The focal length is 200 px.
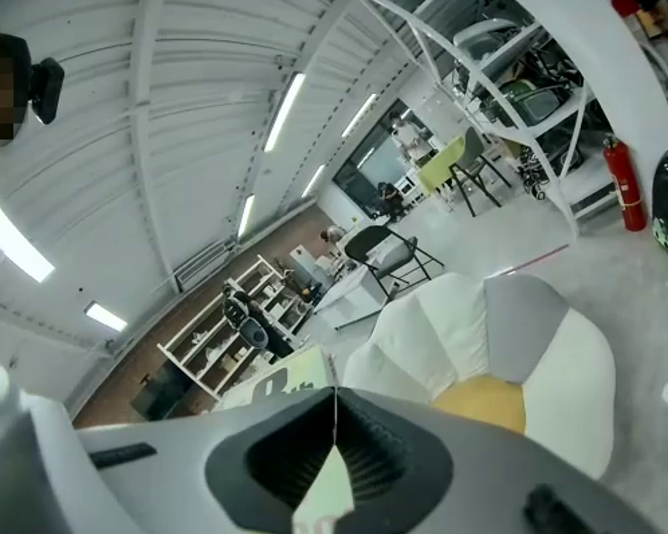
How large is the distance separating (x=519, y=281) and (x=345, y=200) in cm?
522.7

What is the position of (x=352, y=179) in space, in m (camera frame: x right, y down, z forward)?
(0.501, -2.478, 5.536)

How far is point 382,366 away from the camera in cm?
73.4

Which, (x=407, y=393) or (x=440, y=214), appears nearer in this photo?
(x=407, y=393)

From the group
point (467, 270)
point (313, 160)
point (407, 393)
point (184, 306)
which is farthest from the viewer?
point (313, 160)

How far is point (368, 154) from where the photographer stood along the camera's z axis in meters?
5.273

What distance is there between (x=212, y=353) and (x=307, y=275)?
116.61 inches

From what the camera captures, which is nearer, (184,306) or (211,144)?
(211,144)

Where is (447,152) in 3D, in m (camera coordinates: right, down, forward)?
(1.576, -1.648, 2.486)

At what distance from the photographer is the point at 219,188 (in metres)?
3.388

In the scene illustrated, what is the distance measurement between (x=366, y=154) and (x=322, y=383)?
6.086 meters

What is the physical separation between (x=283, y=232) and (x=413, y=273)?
4345 mm

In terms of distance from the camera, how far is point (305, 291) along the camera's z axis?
4.969 m

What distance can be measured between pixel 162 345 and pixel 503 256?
599.8 cm

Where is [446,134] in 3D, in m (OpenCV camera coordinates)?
(2.778, -3.389, 4.330)

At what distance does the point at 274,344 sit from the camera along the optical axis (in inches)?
118.08

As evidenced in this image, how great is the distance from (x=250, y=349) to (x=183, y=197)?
11.081 ft

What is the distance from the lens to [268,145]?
2.879m

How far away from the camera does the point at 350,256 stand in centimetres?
184.9

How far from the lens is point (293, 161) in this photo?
4761mm

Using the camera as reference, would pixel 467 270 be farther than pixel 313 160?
No

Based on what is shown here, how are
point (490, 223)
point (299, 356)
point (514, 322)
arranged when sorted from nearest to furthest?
point (299, 356) < point (514, 322) < point (490, 223)

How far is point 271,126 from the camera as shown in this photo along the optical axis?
8.475 ft
